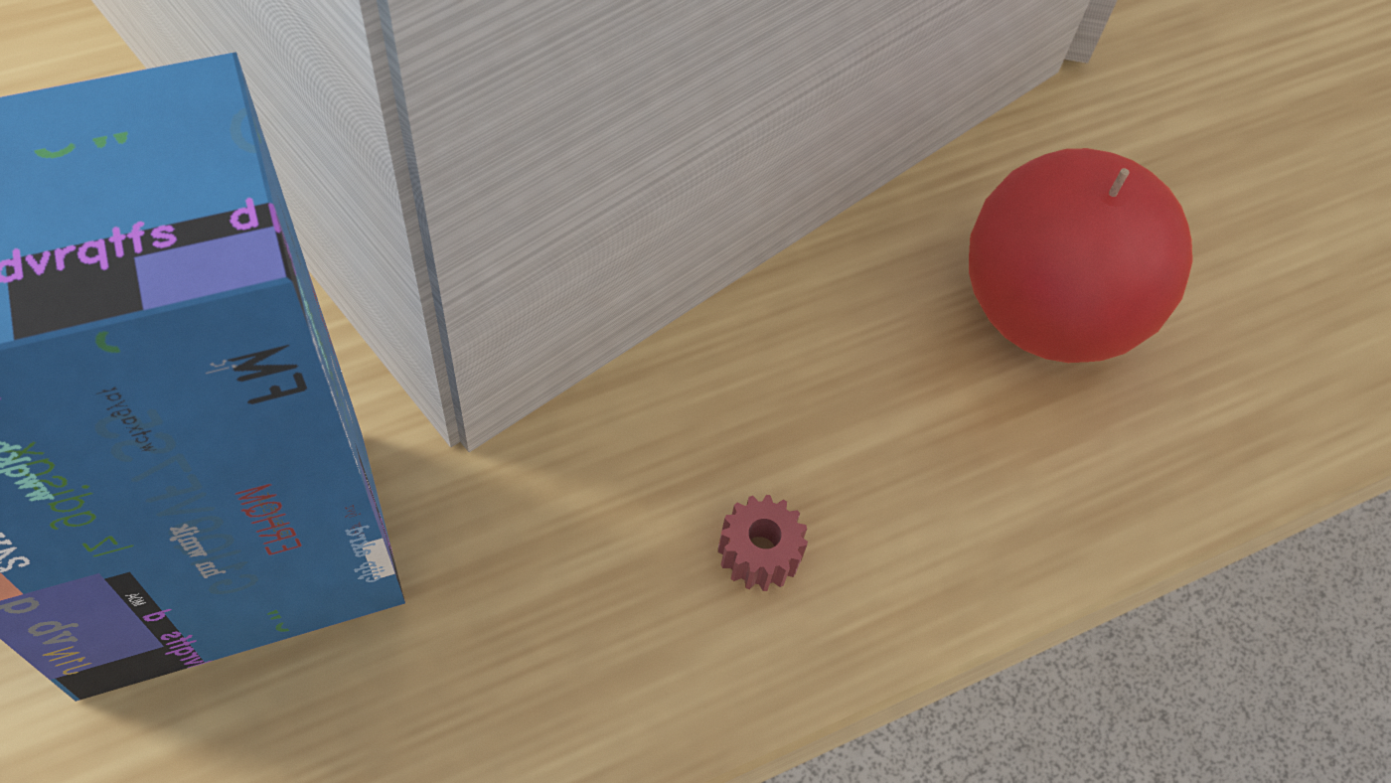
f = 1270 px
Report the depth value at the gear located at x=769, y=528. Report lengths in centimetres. 38.0
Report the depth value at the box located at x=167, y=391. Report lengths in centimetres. 24.3
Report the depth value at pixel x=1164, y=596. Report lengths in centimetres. 110.4
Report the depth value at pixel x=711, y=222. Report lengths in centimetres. 39.1
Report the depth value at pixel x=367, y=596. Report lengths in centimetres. 35.4
